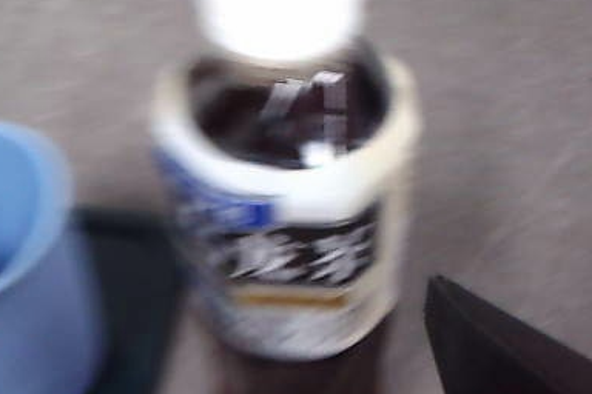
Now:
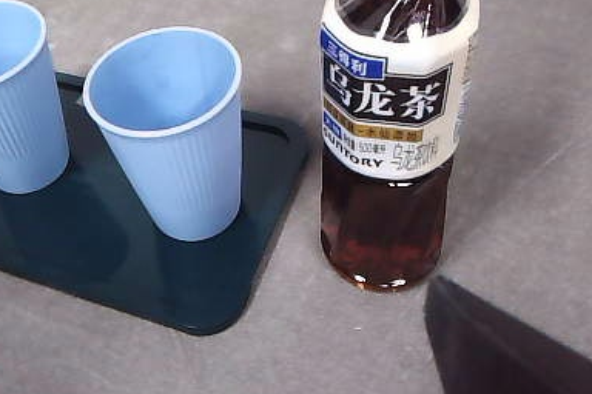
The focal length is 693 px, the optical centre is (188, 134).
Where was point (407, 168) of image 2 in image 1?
[329, 341]
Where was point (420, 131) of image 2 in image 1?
[343, 296]
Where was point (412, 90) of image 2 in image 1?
[324, 242]
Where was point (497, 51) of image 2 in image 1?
hidden
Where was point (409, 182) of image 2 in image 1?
[335, 357]
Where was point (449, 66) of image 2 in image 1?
[380, 200]
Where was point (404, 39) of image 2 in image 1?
[301, 163]
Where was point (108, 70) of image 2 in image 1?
out of view
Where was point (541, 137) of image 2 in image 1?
[471, 213]
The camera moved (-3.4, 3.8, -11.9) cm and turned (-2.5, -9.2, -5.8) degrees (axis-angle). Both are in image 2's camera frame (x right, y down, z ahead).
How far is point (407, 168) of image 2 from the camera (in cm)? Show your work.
Same point in image 1: (329, 341)
Lens distortion: small
Without the rotation = (329, 341) rotated by (2.5, 9.2, 5.8) degrees = (426, 336)
Shift in y = 336 − 168 = 168 px
Pixels from centre = 336 − 134 = 202 px
Depth = (focal length × move down − pixels from centre × move ahead) ÷ shift = (693 × 3.8 − 202 × (-11.9)) ÷ 168 = (2633.4 − (-2403.8)) ÷ 168 = 5037.2 ÷ 168 = 30.0 cm
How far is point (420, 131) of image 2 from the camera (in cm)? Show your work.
Same point in image 1: (343, 296)
Lens distortion: small
Without the rotation = (343, 296) rotated by (2.5, 9.2, 5.8) degrees = (446, 293)
Shift in y = 293 − 131 = 162 px
Pixels from centre = 293 − 134 = 159 px
Depth = (focal length × move down − pixels from centre × move ahead) ÷ shift = (693 × 3.8 − 159 × (-11.9)) ÷ 162 = (2633.4 − (-1892.1)) ÷ 162 = 4525.5 ÷ 162 = 27.9 cm
